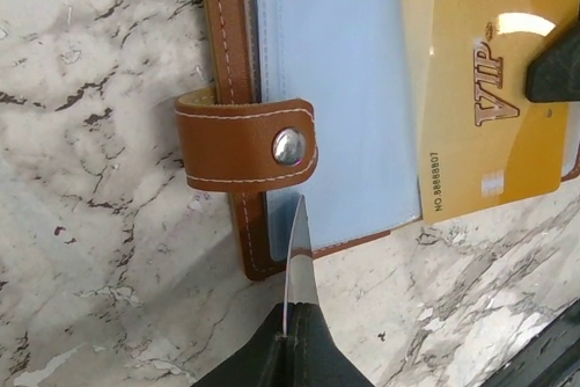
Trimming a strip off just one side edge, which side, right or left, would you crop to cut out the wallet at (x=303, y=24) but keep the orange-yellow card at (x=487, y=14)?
left

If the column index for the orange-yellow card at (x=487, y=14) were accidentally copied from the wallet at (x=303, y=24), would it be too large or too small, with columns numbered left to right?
too small

